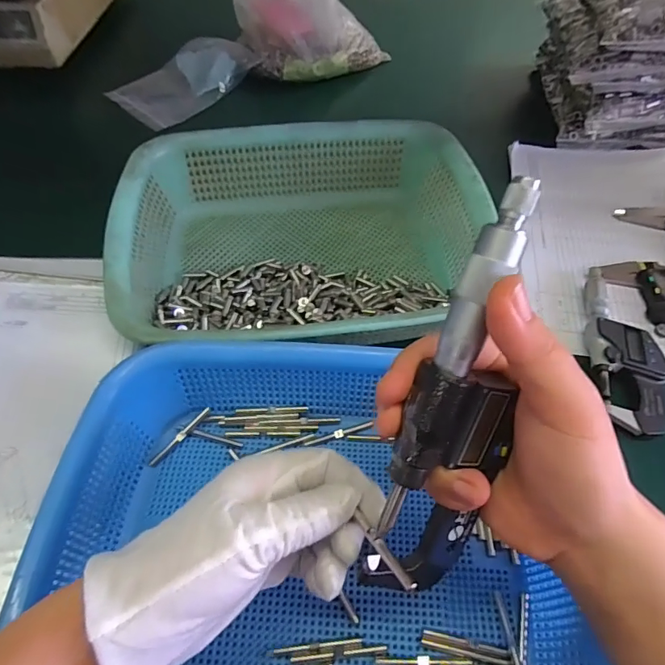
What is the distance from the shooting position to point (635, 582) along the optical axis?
0.568 feet

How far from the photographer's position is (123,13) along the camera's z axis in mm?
861

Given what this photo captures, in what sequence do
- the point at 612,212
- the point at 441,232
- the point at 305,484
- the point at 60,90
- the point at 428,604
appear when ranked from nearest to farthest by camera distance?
the point at 305,484 < the point at 428,604 < the point at 441,232 < the point at 612,212 < the point at 60,90

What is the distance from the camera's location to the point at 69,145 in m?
1.152

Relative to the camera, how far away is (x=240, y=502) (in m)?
0.195

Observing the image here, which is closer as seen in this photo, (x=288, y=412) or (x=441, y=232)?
(x=288, y=412)

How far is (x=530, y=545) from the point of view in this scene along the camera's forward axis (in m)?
0.189

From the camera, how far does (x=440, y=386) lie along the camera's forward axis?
17.7cm

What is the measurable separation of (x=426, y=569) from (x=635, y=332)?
0.920 feet

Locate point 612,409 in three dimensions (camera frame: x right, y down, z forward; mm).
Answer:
(212, 58, 346)

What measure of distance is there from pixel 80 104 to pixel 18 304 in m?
1.010

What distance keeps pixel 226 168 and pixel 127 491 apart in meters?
0.302

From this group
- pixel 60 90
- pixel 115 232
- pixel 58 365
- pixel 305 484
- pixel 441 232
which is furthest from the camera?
pixel 60 90

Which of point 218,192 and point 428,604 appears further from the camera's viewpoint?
point 218,192

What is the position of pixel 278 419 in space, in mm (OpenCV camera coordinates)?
(-40, 64, 341)

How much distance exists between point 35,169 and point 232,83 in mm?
766

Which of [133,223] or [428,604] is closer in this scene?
[428,604]

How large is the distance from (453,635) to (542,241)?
35.8 cm

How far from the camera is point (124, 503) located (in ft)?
0.981

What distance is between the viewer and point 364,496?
0.705ft

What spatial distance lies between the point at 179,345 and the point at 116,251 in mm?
103

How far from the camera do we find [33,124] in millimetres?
1064

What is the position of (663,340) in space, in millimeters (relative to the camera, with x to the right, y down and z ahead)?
(283, 7, 392)
